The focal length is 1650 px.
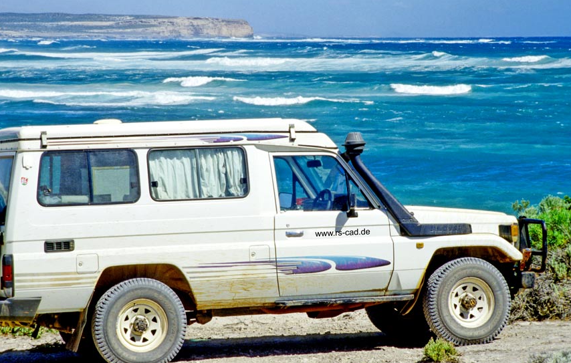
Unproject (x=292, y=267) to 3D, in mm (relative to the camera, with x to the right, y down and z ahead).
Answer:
(67, 818, 15669)

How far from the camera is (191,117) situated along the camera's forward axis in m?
77.8

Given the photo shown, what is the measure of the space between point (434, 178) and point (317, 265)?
35.6 meters

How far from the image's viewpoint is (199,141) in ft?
51.2

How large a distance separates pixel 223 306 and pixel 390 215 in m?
1.86

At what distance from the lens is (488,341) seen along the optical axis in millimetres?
16907

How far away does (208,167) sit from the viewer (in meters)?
15.7

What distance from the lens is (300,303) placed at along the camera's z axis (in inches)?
624

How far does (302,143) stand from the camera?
1600 cm

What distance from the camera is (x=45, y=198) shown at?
14798 mm

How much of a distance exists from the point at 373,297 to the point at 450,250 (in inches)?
45.1

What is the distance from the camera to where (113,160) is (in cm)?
1532

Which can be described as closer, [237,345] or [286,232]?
[286,232]

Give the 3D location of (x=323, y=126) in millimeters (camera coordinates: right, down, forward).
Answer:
(1680, -2426, 72202)

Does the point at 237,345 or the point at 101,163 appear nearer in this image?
the point at 101,163

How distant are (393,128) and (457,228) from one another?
5550 cm

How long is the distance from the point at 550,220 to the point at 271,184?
28.3 ft

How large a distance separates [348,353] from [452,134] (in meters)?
52.7

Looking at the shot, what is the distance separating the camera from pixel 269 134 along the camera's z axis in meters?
16.0

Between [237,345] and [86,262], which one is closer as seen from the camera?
[86,262]

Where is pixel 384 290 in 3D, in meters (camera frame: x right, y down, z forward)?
(0.98, 1.07, 16.28)
